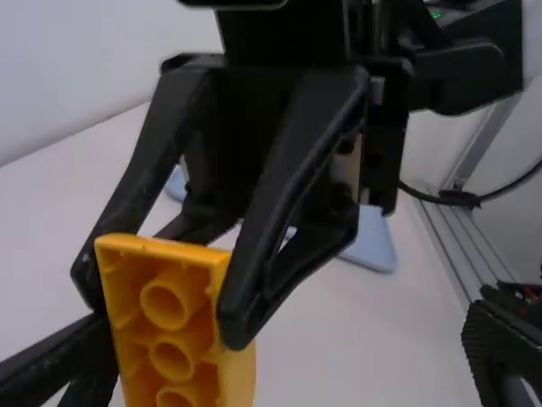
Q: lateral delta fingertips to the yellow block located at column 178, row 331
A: Left: 2.9 centimetres.
